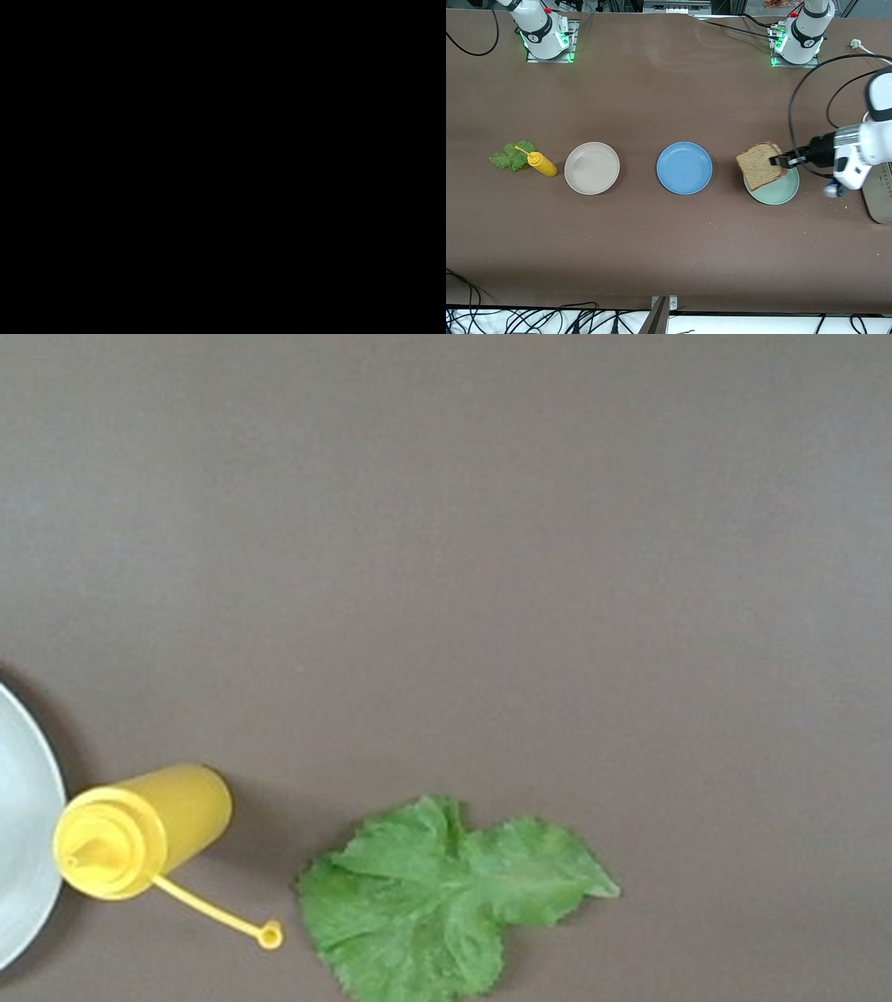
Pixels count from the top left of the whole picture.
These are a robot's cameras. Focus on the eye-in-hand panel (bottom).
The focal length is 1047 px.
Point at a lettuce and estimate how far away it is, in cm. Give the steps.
Position in the image: (443, 904)
Edge pixels: (334, 975), (541, 821)
Size in the image = √((541 − 334)² + (975 − 821)²) = 258 px
Physical size ≈ 14.1 cm
Depth = focal length × physical size ÷ size in the image = 1047 × 14.1 ÷ 258 = 57.2 cm
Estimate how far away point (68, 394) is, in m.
0.543
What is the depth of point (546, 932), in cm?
57.5
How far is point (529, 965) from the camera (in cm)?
57.8
